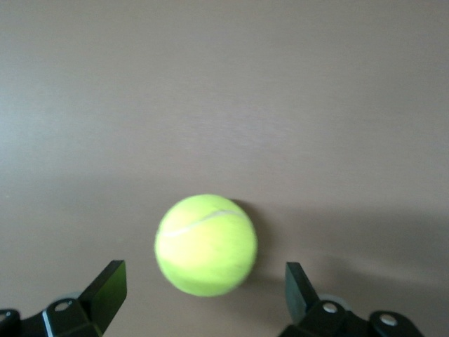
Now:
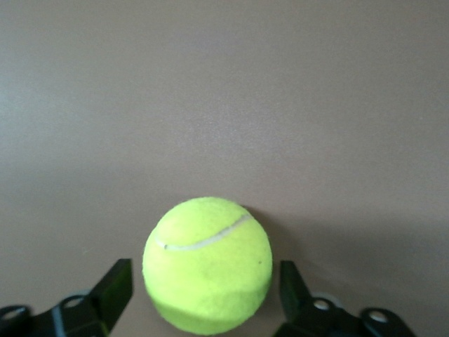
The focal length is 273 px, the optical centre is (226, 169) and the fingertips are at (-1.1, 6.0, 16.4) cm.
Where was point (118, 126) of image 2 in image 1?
[132, 135]
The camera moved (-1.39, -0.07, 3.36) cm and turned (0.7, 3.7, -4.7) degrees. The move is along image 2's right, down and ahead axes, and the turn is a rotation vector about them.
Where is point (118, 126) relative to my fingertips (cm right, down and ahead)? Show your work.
Match in image 1: (132, 135)
Lens distortion: small
Without the rotation = (132, 135) rotated by (-0.7, -3.7, 4.7) degrees = (115, 129)
Disparity in x = 115 − 118 = -3 px, too small to triangulate
Depth by eye ≈ 19.8 cm
Right of the camera = (x − centre x) × depth / focal length = (118 − 226) × 19.8 / 273 = -7.8 cm
Down from the camera = (y − centre y) × depth / focal length = (126 − 169) × 19.8 / 273 = -3.1 cm
From the fingertips = (right, down, depth) − fingertips = (-7.8, -3.1, 19.8) − (-1.1, 6.0, 16.4) = (-6.7, -9.1, 3.4) cm
Would closing now pinch that exact spot? no
